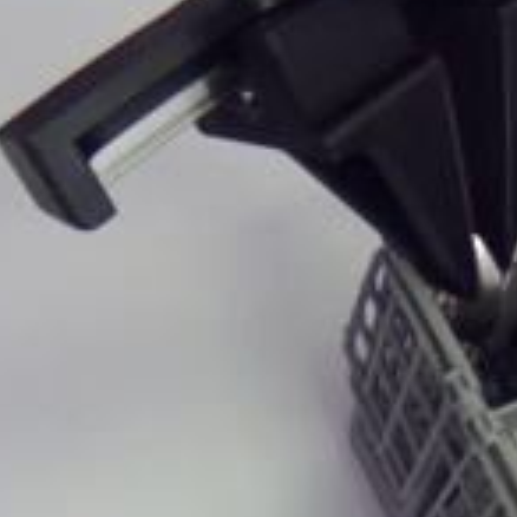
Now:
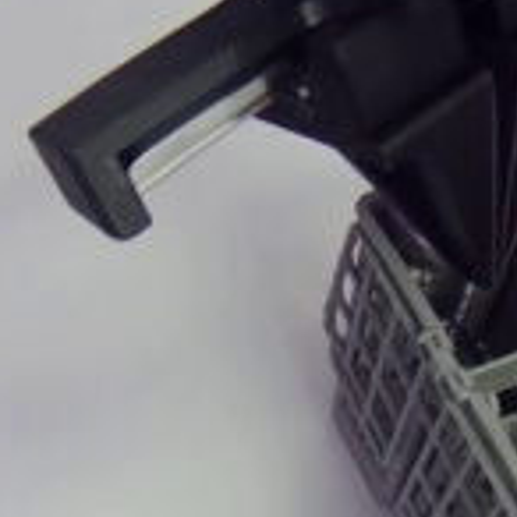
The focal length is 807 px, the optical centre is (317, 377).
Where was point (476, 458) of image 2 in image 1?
[499, 500]
